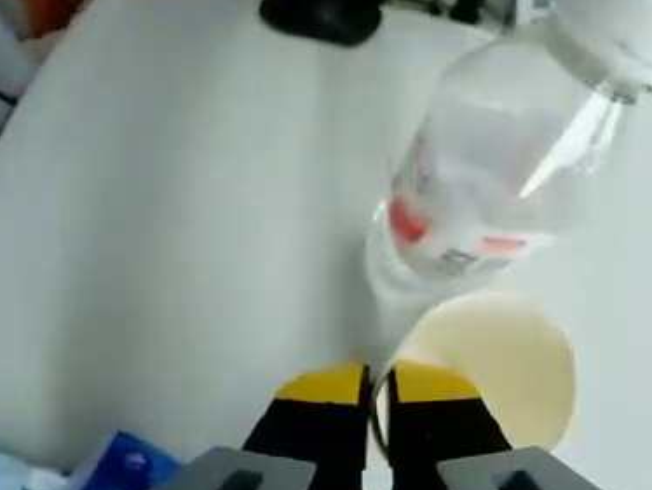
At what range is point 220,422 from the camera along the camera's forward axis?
0.155 metres

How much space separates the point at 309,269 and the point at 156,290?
8.0cm

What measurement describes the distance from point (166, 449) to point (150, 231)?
0.370 feet

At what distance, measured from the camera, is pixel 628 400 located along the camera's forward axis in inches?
6.68

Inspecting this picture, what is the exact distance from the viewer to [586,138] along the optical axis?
0.062 metres

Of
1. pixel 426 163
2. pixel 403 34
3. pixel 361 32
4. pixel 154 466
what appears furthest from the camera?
pixel 403 34

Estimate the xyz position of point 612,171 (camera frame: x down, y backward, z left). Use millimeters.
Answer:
(-55, -241, -243)

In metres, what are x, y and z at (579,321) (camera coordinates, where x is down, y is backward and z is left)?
(0.054, -0.189, -0.156)

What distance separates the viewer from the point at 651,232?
22.3 centimetres

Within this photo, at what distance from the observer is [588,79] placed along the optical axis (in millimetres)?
54

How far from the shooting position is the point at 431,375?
0.290 ft

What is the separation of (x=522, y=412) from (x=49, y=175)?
0.276 m

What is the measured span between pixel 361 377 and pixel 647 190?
32.5 cm

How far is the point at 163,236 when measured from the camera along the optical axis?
0.607 ft

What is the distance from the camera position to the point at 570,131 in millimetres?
62

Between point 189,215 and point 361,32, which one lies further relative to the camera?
point 361,32

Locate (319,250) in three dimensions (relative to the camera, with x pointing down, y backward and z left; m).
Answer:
(0.003, -0.192, 0.003)

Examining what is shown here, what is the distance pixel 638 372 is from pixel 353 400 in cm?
23.3

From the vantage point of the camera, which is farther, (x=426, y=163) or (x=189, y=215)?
(x=189, y=215)

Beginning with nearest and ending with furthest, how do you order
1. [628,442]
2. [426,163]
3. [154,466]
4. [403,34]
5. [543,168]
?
[543,168] < [426,163] < [154,466] < [628,442] < [403,34]

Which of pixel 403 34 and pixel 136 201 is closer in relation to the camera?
pixel 136 201

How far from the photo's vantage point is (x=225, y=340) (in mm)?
170

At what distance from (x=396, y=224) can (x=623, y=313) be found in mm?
203
